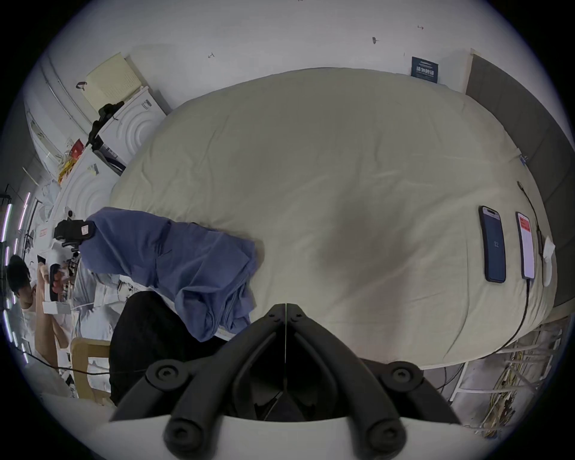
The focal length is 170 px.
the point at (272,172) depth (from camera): 32.6 centimetres
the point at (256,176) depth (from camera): 33.1 centimetres
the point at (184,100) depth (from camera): 96.5 centimetres
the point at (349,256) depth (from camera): 22.9 centimetres
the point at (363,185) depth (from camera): 26.8 centimetres
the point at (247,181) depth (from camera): 33.1 centimetres
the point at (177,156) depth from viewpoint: 47.1 centimetres
